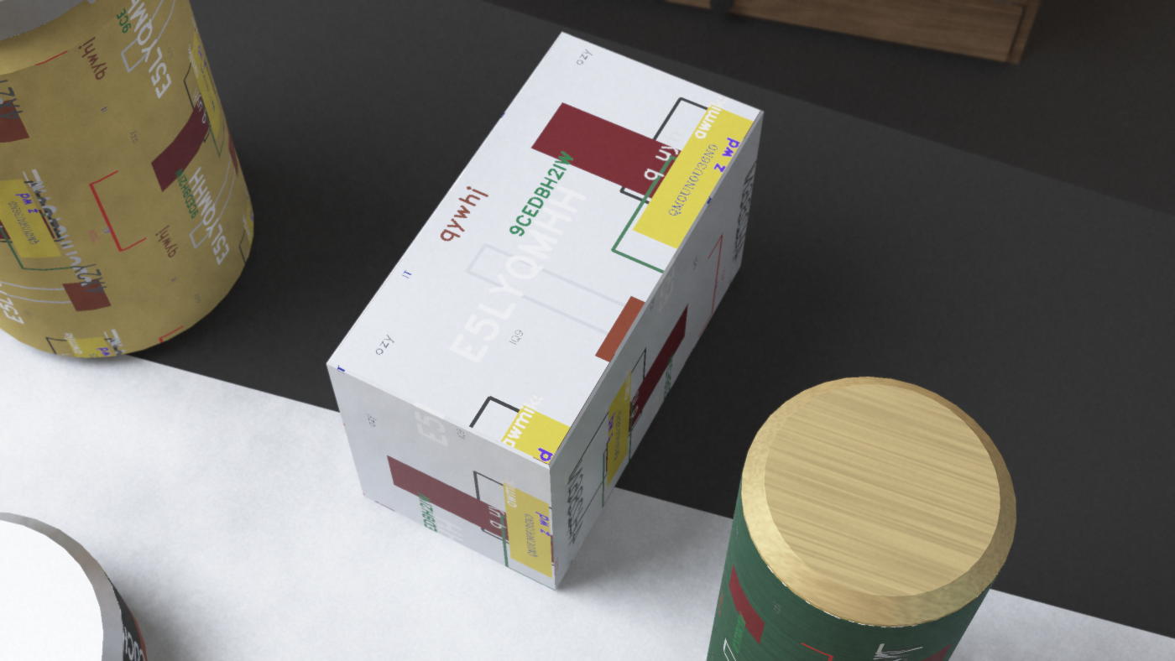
Input: Which is nearest the camera out of the spot at (x=1140, y=242) and the box at (x=549, y=306)?
Output: The box at (x=549, y=306).
Input: What's the distance from my viewpoint to the spot at (x=598, y=98)? Report lengths in cm.
Output: About 42.2 centimetres.
Input: Please give distance of the spot at (x=613, y=454) from the box at (x=549, y=306). Report lengths in cm.
Output: About 5.7 centimetres.
Input: Looking at this photo, what's the depth of the spot at (x=207, y=400)? Report lengths in cm.
Output: About 46.0 centimetres.
Input: If you measured straight from the spot at (x=1140, y=242) to the spot at (x=702, y=238) with a ruler, what would you get? Report lengths in cm.
Output: About 16.3 centimetres.
